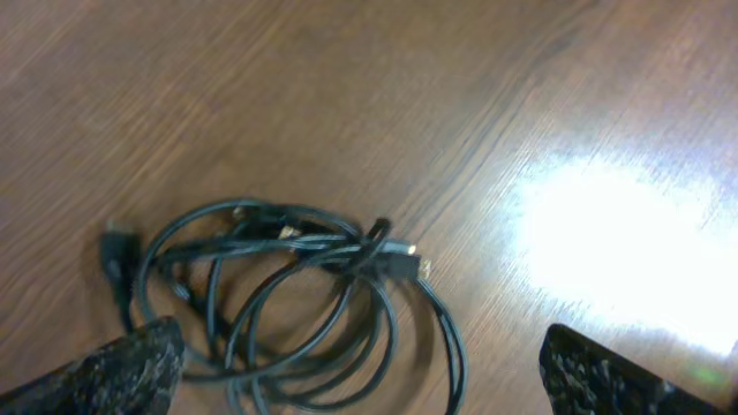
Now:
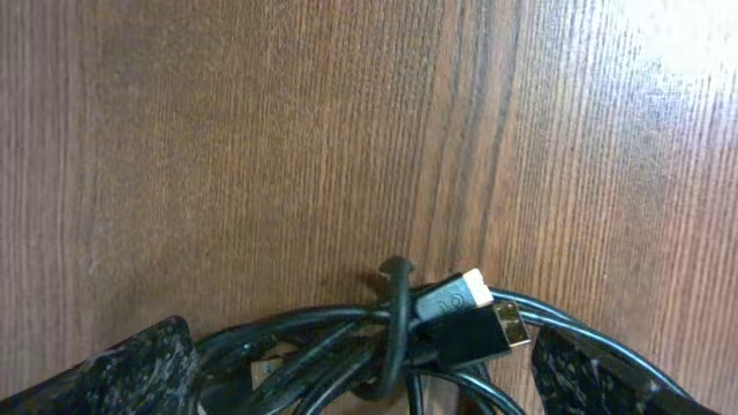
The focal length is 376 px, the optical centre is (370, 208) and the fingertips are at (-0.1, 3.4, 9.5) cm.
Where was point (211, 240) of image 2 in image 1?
[287, 157]
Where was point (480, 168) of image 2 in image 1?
[434, 209]
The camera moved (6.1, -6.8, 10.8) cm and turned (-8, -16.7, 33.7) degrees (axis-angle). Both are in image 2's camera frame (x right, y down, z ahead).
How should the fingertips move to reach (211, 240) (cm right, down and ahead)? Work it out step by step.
Same point in image 1: (287, 157)
Lens distortion: small
Corrected for the turn = (287, 157) rotated by (8, 16.7, -33.7) degrees = (362, 131)
Disparity in x = 362 − 211 = 151 px
Pixels from centre = 362 − 370 = -8 px
Depth = (focal length × move right − pixels from centre × move ahead) ÷ disparity = (376 × 6.1 − (-8) × 10.8) ÷ 151 = (2293.6 − (-86.4)) ÷ 151 = 2380 ÷ 151 = 15.8 cm
Right of the camera = (x − centre x) × depth ÷ focal length = (211 − 370) × 15.8 ÷ 376 = -6.7 cm
Down from the camera = (y − centre y) × depth ÷ focal length = (240 − 208) × 15.8 ÷ 376 = 1.3 cm
From the fingertips = (right, down, depth) − fingertips = (-6.7, 1.3, 15.8) − (-0.1, 3.4, 9.5) = (-6.6, -2.1, 6.3) cm
Between the fingers? no
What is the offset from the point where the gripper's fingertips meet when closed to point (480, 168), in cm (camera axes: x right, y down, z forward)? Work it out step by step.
Same point in image 1: (434, 209)
Lens distortion: small
Corrected for the turn = (434, 209) rotated by (8, 16.7, -33.7) degrees = (524, 83)
Disparity in y = 83 − 168 = -85 px
Pixels from centre = 83 − 208 = -125 px
Depth = (focal length × move down − pixels from centre × move ahead) ÷ disparity = (376 × (-6.8) − (-125) × 10.8) ÷ (-85) = (-2556.8 − (-1350)) ÷ (-85) = -1206.8 ÷ (-85) = 14.2 cm
Right of the camera = (x − centre x) × depth ÷ focal length = (480 − 370) × 14.2 ÷ 376 = 4.2 cm
Down from the camera = (y − centre y) × depth ÷ focal length = (168 − 208) × 14.2 ÷ 376 = -1.5 cm
From the fingertips = (right, down, depth) − fingertips = (4.2, -1.5, 14.2) − (-0.1, 3.4, 9.5) = (4.3, -4.9, 4.7) cm
Between the fingers? no
